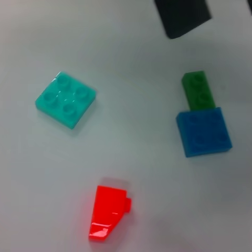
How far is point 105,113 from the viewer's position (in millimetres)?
233

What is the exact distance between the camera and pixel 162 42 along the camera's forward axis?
26.3 cm

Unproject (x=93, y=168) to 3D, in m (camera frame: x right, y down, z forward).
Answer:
(-0.022, 0.029, 0.217)

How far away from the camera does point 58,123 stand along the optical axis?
8.89 inches

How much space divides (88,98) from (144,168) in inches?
2.47

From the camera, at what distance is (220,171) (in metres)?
0.227

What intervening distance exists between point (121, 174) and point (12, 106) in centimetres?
9.1

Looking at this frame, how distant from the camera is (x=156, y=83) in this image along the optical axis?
9.76 inches

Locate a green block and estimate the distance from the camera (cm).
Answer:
(198, 90), 23.7 cm

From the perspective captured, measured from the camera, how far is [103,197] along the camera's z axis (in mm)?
197

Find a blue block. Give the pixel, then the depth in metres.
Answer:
(204, 131), 0.226 metres

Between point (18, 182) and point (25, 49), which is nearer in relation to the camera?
point (18, 182)

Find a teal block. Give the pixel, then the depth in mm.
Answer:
(66, 99), 223 mm

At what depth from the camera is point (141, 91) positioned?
0.243 meters

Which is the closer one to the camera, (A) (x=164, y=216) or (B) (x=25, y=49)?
(A) (x=164, y=216)

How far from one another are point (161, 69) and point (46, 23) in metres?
0.100

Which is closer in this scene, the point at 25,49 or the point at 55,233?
the point at 55,233

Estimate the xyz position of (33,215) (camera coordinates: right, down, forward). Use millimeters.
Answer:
(-59, 57, 200)

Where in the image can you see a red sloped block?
(108, 212)

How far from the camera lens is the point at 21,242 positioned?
7.63 inches

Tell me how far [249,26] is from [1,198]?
23.9cm
